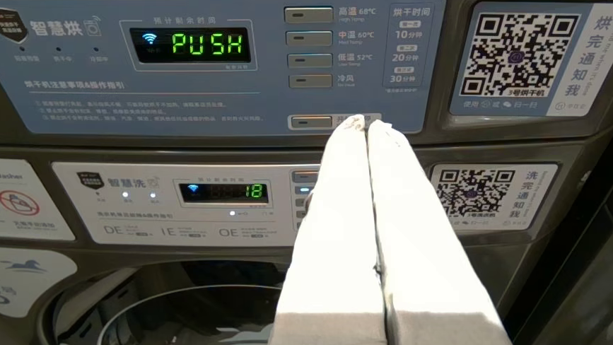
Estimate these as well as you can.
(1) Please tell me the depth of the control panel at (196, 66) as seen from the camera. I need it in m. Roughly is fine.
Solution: Approximately 0.29 m.
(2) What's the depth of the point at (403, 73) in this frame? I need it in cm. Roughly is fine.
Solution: That's 29 cm.
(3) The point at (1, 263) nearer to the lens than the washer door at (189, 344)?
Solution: yes
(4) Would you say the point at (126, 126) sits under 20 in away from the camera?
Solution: yes
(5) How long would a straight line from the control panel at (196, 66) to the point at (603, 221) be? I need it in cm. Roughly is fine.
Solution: Straight line: 43 cm.
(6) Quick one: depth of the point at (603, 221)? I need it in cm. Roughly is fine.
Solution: Close to 47 cm.
